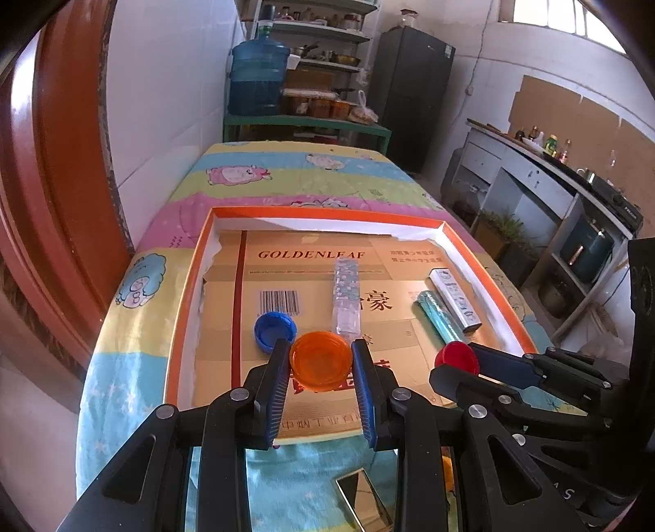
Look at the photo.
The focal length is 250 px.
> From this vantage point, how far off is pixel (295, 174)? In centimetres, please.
Approximately 43.4 cm
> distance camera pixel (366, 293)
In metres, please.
Approximately 0.232 m
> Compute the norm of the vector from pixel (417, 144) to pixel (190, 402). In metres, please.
Approximately 2.542 m
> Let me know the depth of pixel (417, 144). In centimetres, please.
Approximately 203.4 cm
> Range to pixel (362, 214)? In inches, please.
Approximately 11.5 in
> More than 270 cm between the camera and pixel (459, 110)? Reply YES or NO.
NO
